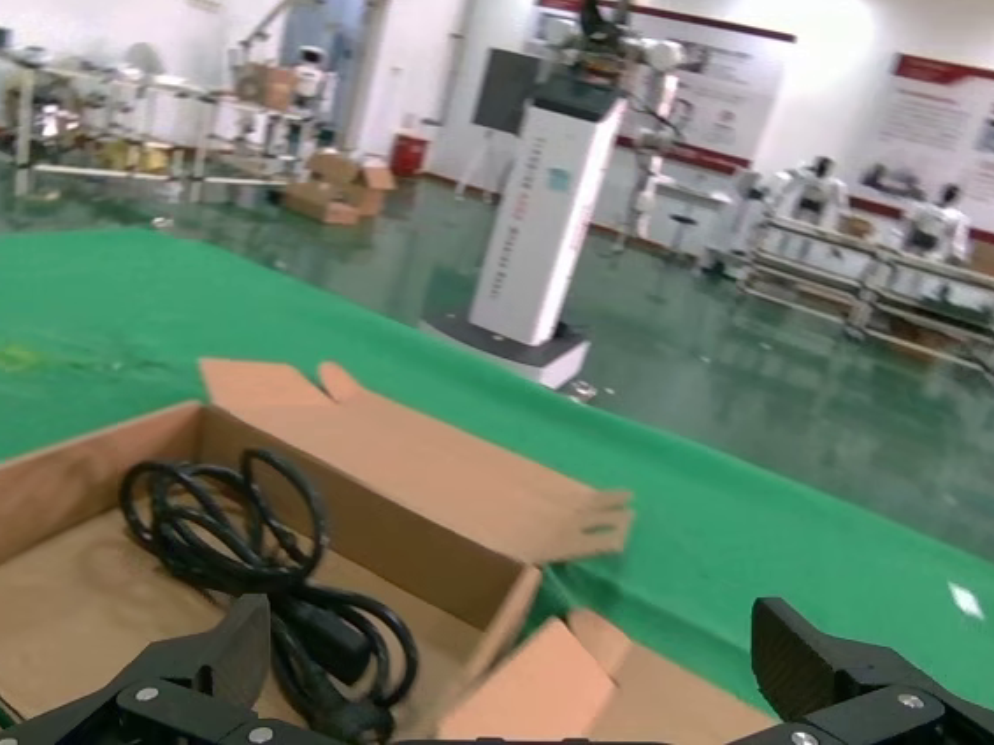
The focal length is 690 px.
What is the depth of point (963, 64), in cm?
552.9
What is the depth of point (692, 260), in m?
6.362
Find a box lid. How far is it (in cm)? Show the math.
Location: (527, 512)
Endpoints: (200, 364), (621, 547)
Size in pixels = sqrt((621 - 200)**2 + (547 - 364)**2) = 459 px
True size ~ 31.1 cm
Depth = focal length * true size / size in pixels = 690 * 31.1 / 459 = 46.8 cm
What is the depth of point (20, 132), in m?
3.972
